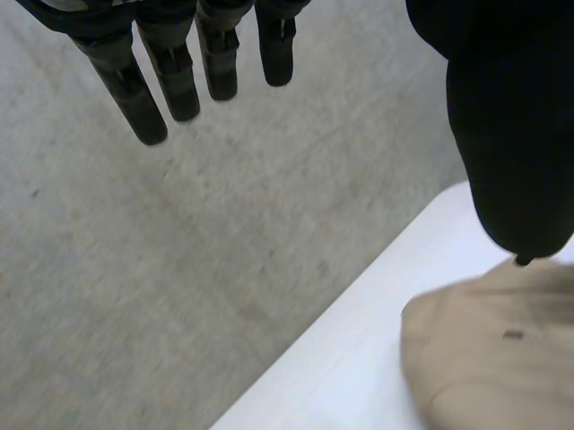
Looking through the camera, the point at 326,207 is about 30.4 in away.
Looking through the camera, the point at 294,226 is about 28.9 in away.
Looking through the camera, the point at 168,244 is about 24.3 in away.
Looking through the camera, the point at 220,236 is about 25.9 in away.
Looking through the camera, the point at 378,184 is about 33.3 in away.
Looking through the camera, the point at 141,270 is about 23.5 in away.
